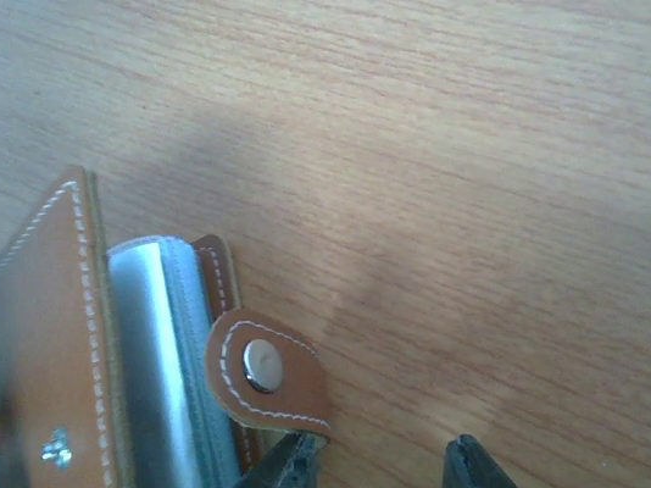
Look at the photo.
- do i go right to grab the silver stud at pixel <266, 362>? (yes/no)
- No
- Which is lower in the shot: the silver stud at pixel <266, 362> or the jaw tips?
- The jaw tips
